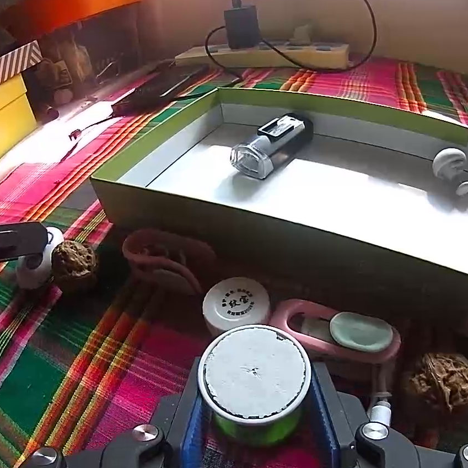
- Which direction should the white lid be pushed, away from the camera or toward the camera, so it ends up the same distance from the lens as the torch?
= away from the camera
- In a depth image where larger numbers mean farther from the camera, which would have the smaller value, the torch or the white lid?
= the white lid
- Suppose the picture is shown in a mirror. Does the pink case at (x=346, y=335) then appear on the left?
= yes
